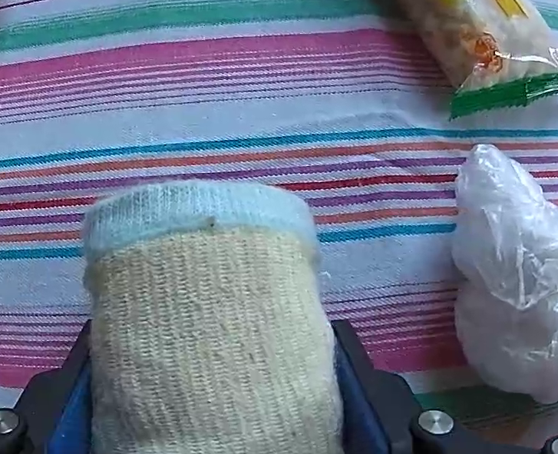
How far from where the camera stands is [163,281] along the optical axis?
0.296 feet

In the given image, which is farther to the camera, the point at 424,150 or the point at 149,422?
the point at 424,150

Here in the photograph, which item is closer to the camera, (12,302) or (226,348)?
(226,348)

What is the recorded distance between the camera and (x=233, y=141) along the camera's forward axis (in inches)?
5.61

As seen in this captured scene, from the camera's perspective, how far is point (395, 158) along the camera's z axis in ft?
0.471

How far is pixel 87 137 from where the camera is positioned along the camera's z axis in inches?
5.54

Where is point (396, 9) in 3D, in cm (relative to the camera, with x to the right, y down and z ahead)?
(4.6, -7.9, 15.9)

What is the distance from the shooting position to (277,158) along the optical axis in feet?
0.465

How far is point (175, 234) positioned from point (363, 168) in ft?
0.232

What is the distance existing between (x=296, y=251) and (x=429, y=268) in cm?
5.4

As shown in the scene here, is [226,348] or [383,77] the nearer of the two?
[226,348]

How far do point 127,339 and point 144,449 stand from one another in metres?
0.022

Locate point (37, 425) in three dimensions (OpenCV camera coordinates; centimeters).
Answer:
(-4.2, 3.6, 7.1)

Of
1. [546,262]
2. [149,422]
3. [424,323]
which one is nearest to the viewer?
[149,422]

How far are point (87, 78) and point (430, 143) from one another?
0.116 metres

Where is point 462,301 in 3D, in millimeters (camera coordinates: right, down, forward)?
(50, 20, 120)

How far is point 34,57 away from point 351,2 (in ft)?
0.388

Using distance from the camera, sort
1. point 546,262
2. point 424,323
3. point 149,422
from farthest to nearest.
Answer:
point 424,323 → point 546,262 → point 149,422

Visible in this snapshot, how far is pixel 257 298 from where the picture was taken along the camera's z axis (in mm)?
92

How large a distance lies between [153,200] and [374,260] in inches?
2.69

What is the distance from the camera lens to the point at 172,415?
0.271ft

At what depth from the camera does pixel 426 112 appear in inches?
5.85

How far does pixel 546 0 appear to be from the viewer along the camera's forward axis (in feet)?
0.547
